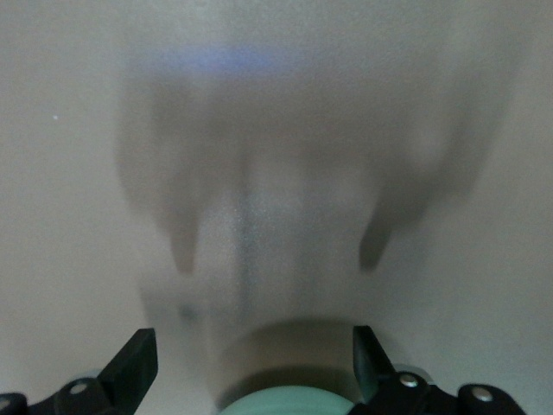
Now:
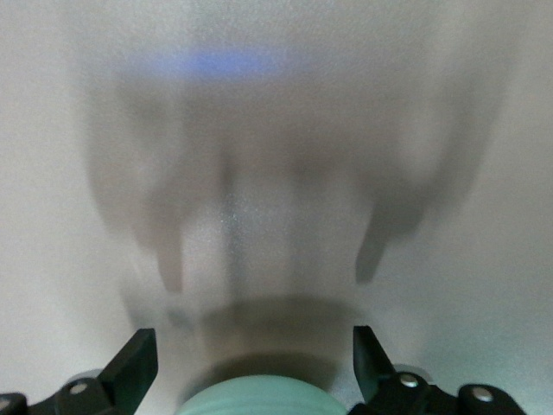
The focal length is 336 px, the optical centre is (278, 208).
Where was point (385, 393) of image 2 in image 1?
on the gripper
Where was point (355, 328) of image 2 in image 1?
on the gripper
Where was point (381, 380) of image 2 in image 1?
on the gripper
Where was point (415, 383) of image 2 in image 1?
on the gripper
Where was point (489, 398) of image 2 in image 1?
on the gripper
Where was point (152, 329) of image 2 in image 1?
on the gripper
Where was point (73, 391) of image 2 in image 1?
on the gripper
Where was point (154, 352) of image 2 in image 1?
on the gripper
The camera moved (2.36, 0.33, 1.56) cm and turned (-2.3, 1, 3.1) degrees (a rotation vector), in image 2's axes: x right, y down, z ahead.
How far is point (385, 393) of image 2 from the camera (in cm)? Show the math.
Match in image 1: it moves with the camera, so can't triangulate
Estimated depth ≈ 9.8 cm
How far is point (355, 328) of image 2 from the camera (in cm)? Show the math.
Match in image 1: it moves with the camera, so can't triangulate
Estimated depth ≈ 14.5 cm
